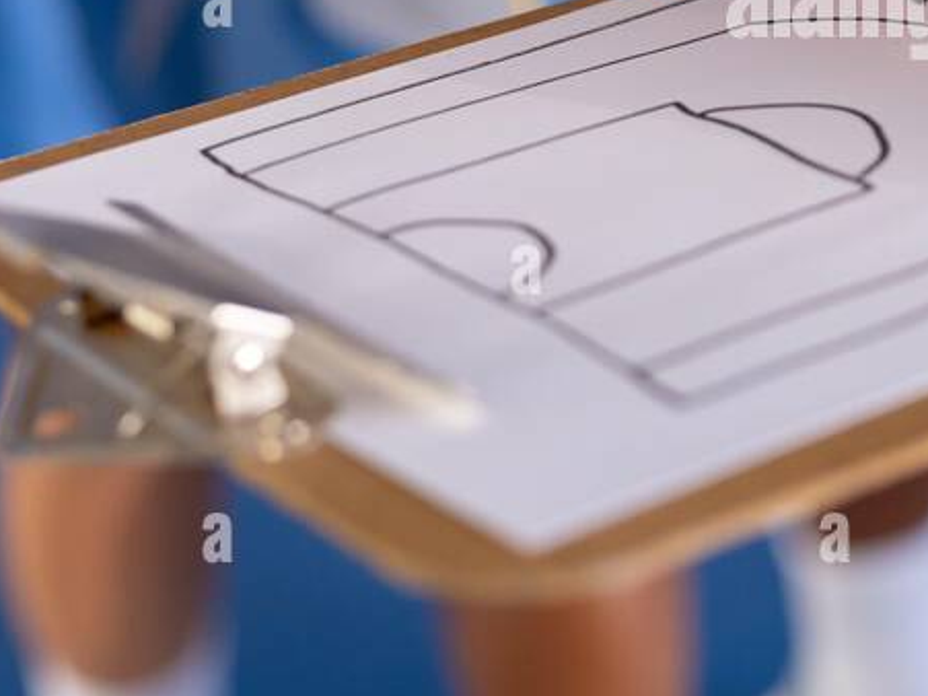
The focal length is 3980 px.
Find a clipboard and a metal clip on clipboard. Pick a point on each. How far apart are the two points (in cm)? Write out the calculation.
Clipboard: pixel (295, 371), depth ≈ 71.0 cm
Metal clip on clipboard: pixel (184, 357), depth ≈ 71.3 cm
Gap in the image plane ≈ 2.1 cm
Depth gap = 71.3 - 71.0 = 0.3 cm
Straight-line distance = √(gap in the image plane² + depth gap²) = √(2.1² + 0.3²) = 2.1 cm
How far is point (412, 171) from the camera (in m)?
0.79
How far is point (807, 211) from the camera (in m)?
0.77
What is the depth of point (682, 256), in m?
0.76
